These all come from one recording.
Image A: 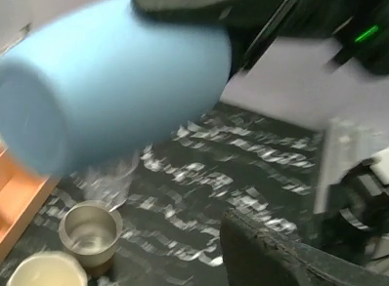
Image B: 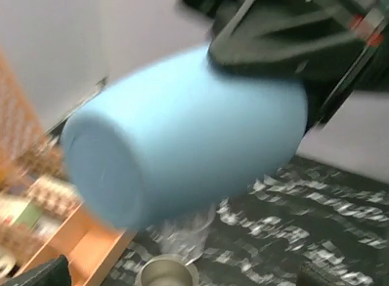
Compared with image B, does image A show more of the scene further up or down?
down
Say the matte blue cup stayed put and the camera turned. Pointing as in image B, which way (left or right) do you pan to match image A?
right
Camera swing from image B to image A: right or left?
right
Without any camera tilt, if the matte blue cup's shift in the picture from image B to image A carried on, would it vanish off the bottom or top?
top
